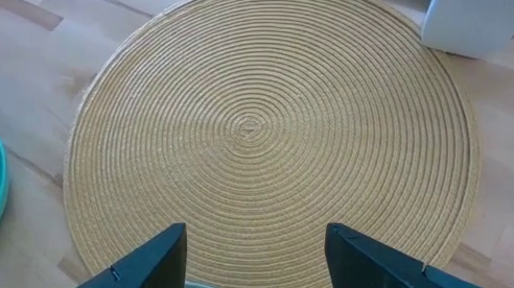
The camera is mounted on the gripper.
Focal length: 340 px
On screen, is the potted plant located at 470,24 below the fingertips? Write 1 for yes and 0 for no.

0

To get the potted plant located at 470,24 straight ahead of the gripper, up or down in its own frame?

up

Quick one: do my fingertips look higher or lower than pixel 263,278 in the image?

higher

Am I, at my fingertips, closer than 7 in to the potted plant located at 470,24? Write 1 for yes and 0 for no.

0

